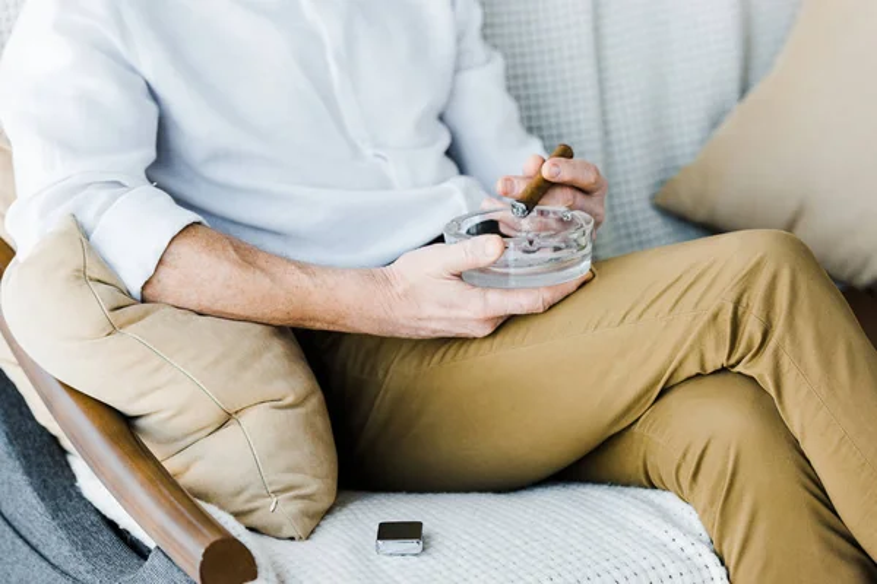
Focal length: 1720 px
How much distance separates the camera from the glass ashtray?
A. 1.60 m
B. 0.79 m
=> A.
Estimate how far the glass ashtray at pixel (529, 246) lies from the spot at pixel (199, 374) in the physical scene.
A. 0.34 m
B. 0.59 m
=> A.
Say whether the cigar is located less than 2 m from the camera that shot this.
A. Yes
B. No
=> A.
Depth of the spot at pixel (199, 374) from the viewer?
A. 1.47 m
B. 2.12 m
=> A.
